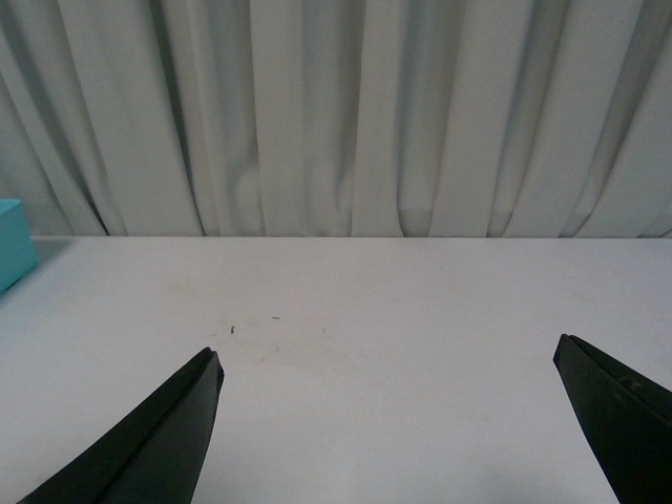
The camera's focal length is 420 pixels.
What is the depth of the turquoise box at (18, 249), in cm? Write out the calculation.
Physical size ~ 11.3 cm
Edge pixels: (18, 201), (18, 279)
Size in the image = 279 - 201 = 78 px
Depth = focal length * physical size / size in the image = 420 * 11.3 / 78 = 60.8 cm
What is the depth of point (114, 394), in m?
0.423
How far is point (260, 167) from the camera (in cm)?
58.6
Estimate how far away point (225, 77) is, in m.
0.528
